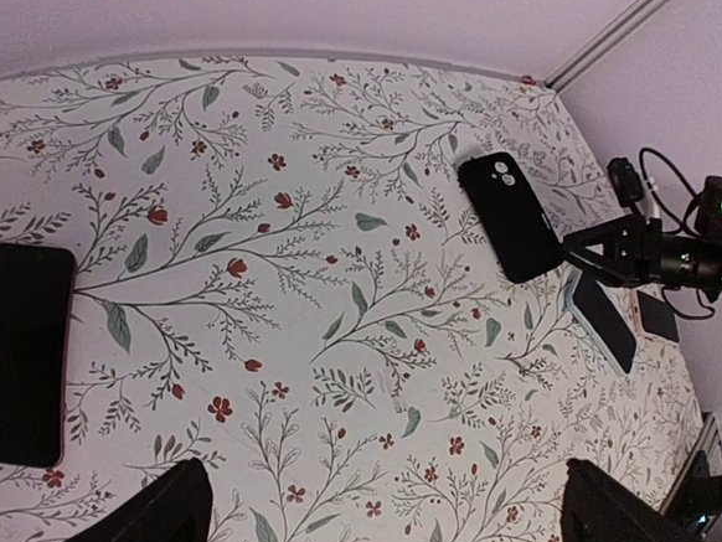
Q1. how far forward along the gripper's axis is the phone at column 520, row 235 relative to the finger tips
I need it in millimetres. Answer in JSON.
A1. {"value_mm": 380}

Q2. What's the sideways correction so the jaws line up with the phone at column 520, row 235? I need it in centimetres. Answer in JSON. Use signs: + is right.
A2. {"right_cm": 15.5}

